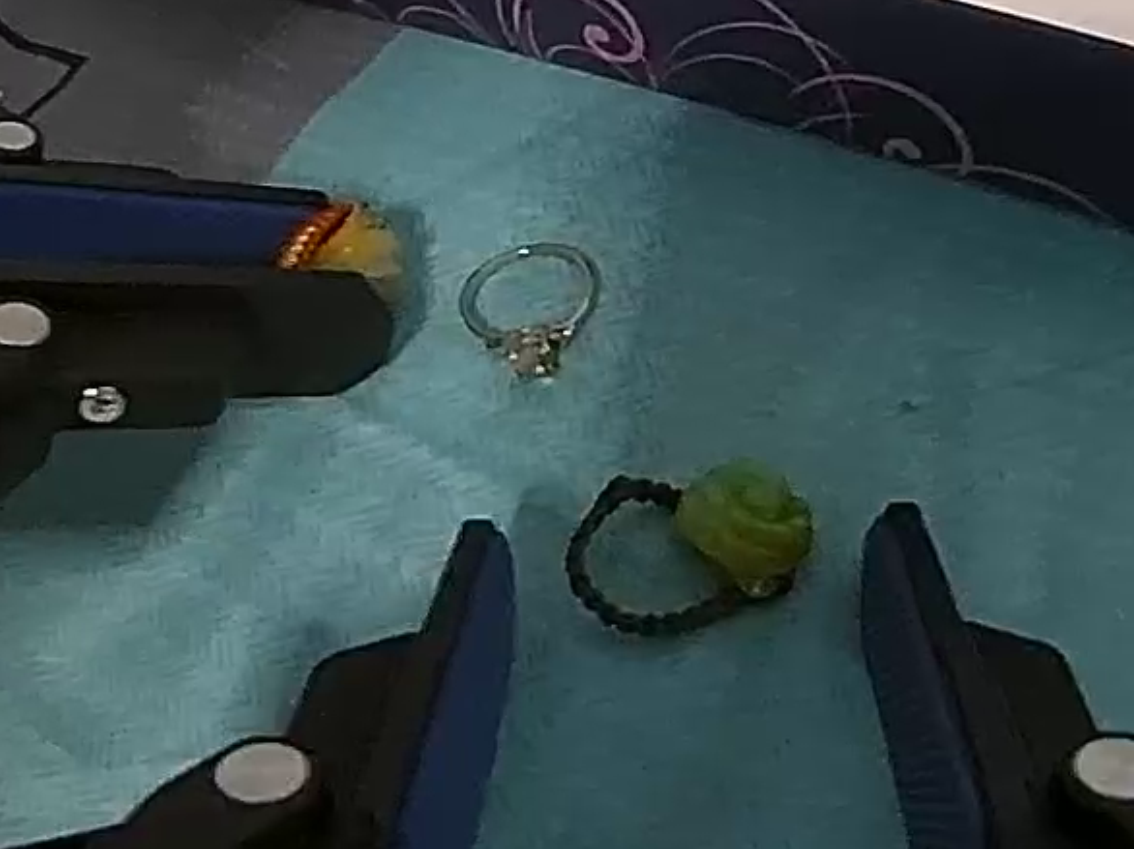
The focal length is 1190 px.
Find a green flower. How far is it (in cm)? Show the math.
Position in the image: (732, 513)
Opposite edges: (697, 477), (798, 570)
Apparent size = sqrt((798 - 697)^2 + (570 - 477)^2) = 137 px
Actual size ≈ 1.5 cm
Distance from the camera = focal length * actual size / apparent size = 1190 * 1.5 / 137 = 13.0 cm
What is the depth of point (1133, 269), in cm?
14.8
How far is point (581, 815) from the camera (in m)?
0.113
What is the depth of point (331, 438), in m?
0.148
